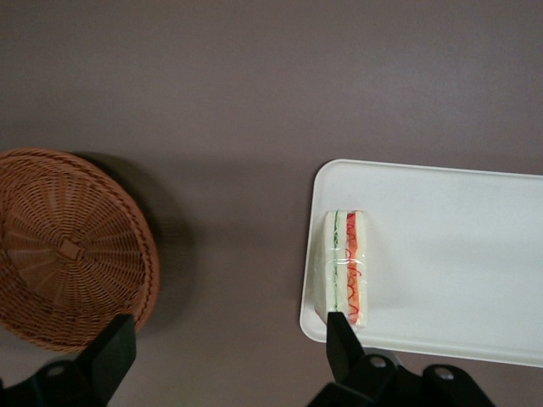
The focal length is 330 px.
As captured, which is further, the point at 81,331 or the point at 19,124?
the point at 81,331

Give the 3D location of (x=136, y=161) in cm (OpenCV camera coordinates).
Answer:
(-18.7, -6.3, 44.7)

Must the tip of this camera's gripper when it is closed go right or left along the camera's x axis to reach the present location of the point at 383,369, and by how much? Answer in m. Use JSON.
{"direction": "right", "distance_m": 0.046}

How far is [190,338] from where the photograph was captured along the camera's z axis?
1.681 feet

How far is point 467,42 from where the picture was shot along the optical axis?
0.374 meters

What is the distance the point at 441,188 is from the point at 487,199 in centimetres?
5.9

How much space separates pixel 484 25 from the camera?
1.208 feet

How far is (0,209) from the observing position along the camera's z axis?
46.2cm

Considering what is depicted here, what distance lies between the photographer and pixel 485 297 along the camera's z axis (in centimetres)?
44.6

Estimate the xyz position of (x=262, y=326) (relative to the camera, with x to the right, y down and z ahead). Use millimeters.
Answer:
(-17, 178, 494)

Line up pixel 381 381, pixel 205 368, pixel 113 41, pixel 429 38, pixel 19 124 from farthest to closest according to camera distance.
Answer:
pixel 205 368 > pixel 19 124 > pixel 113 41 > pixel 429 38 > pixel 381 381

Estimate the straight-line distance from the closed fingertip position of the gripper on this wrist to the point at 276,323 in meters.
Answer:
0.350

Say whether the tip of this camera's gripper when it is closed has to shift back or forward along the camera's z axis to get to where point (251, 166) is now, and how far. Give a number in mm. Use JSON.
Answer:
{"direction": "forward", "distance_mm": 271}

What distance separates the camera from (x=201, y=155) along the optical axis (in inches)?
17.19

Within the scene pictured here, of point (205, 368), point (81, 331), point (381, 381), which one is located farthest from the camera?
point (205, 368)

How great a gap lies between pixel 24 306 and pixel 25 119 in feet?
0.891

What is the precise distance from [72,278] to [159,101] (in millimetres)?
293

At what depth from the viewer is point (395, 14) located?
37.4 centimetres

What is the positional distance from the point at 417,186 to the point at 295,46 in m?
0.230

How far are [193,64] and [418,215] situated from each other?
0.347 m

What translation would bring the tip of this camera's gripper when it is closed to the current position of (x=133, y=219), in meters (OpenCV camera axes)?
(-0.161, -0.038, 0.241)

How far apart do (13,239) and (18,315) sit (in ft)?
0.367

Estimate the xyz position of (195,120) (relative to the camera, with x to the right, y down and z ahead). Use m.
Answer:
(-0.101, -0.113, 0.426)

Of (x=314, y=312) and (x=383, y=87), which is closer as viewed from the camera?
(x=383, y=87)

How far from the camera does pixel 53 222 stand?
1.509 ft

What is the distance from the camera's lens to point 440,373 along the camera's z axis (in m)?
0.096
